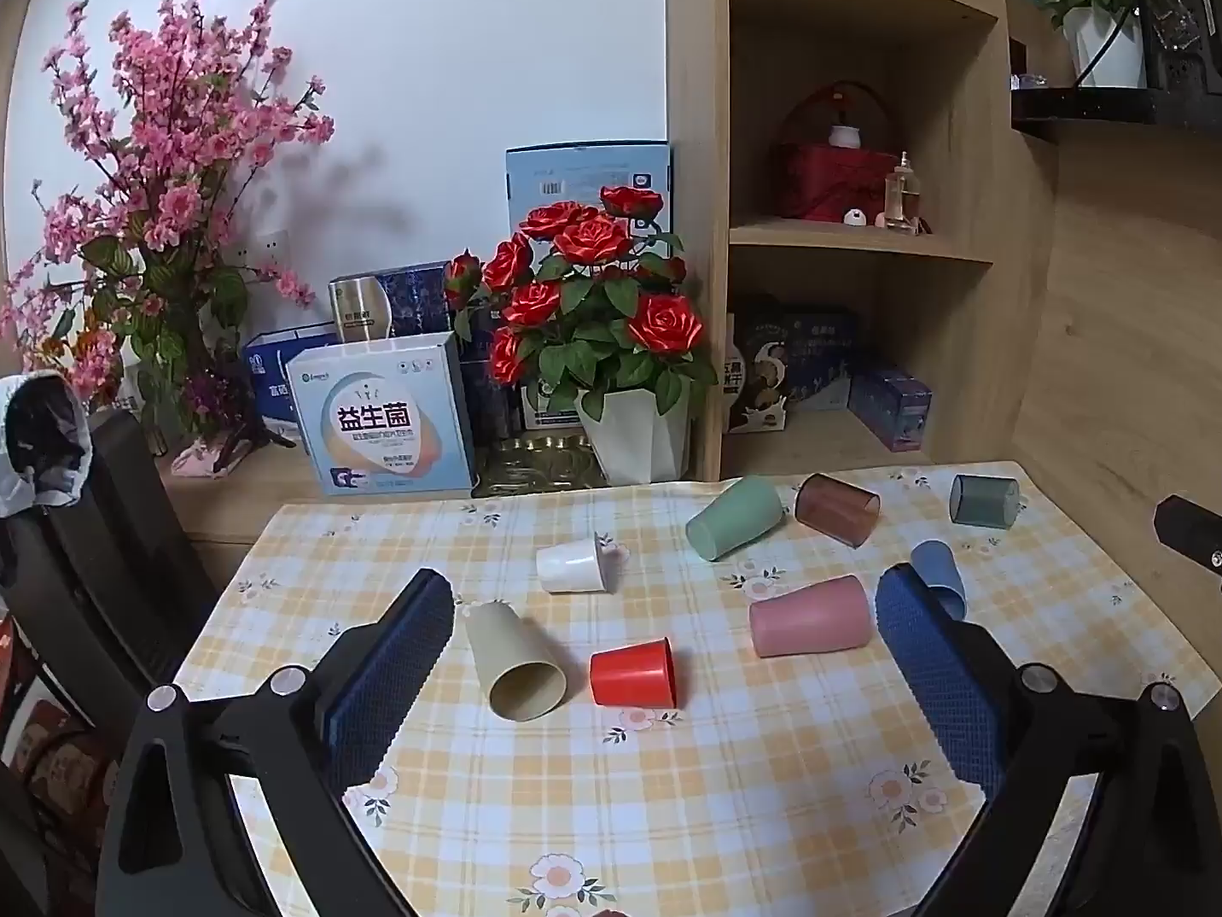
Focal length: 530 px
Question: To move the pink cup at pixel (828,616) onto the spot of the white cup at pixel (572,566) by the shortest path, which way does it go in the image, right or left?
Answer: Left

Question: Should a gripper that must stay clear of the pink cup at pixel (828,616) avoid moving right from the red cup at pixel (638,674), as seen by the camera?
Answer: Yes

Question: If this photo were flipped left to right, would the beige cup at pixel (496,635) appear to the right or left of the green cup at pixel (747,508)?
Answer: Right

